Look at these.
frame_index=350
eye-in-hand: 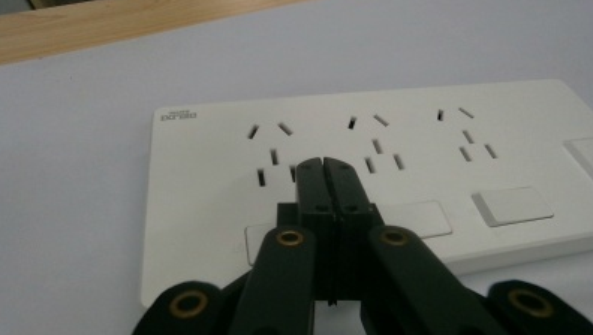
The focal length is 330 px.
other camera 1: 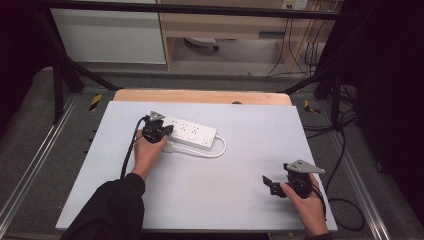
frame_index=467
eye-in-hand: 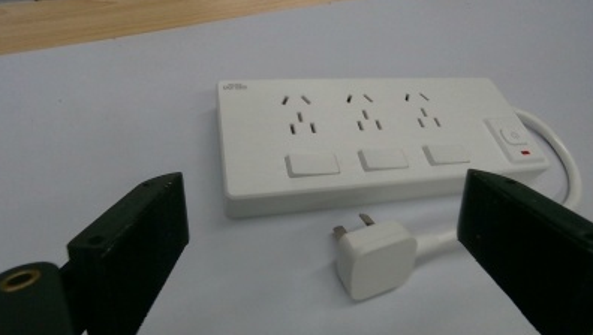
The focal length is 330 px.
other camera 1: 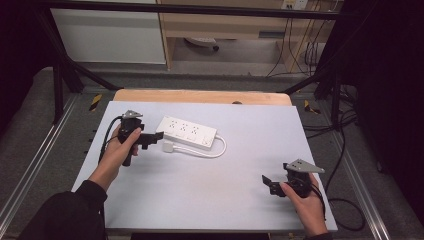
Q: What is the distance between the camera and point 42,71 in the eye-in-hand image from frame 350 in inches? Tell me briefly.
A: About 7.1 inches from the camera.
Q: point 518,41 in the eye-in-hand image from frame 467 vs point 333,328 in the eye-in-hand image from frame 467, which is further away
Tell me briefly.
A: Point 518,41 in the eye-in-hand image from frame 467.
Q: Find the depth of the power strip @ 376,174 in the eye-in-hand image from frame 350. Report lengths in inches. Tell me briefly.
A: 5.1 inches, roughly.
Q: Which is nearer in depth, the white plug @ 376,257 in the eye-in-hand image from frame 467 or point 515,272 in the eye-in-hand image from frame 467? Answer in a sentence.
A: Point 515,272 in the eye-in-hand image from frame 467 is nearer.
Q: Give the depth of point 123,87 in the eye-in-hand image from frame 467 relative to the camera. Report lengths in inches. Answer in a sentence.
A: That's 8.8 inches.
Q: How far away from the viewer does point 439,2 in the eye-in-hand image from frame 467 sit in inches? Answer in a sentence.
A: The depth is 14.3 inches.
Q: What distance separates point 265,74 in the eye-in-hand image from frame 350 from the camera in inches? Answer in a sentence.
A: It's roughly 7.8 inches from the lens.
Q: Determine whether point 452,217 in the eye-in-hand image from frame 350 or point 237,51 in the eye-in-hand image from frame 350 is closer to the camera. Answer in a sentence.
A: Point 452,217 in the eye-in-hand image from frame 350 is nearer.
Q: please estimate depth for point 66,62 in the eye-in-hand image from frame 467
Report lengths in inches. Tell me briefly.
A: 8.9 inches, roughly.
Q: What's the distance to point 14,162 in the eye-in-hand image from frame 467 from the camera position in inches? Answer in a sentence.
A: That's 7.1 inches.
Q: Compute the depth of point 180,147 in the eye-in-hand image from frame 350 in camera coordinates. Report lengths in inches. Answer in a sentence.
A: I'd say 5.1 inches.
